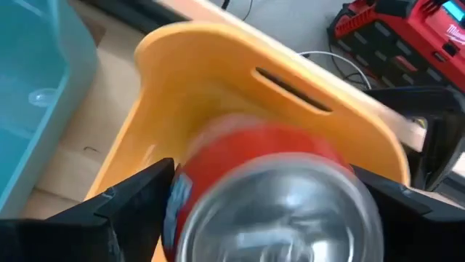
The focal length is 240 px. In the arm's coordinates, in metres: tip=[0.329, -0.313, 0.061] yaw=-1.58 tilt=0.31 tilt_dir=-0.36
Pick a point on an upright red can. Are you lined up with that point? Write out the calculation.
Upright red can: pixel (272, 196)
Going straight down, the gripper lands at: (253, 170)
Offset right in the picture ≈ -0.005 m, ignoring height (the point only appears right of the landing spot because of the viewpoint)
Offset up in the picture ≈ 0.005 m, ignoring height (the point only appears below the landing spot because of the viewpoint)
Picture right, in the arm's axes = (cos(yaw), sin(yaw)) = (cos(-1.58), sin(-1.58)) = (-0.009, -1.000)
Picture up, in the arm's axes = (-sin(yaw), cos(yaw)) = (1.000, -0.009)
Move = offset right × picture right + offset up × picture up = -0.005 × (-0.009, -1.000) + 0.005 × (1.000, -0.009) = (0.005, 0.005) m
Goal = tip + move = (0.329, -0.313) + (0.005, 0.005) = (0.334, -0.308) m
Distance to move = √(0.005² + 0.005²) = 0.007 m
Lined up (within 0.02 m)? 0.007 < 0.02, so yes
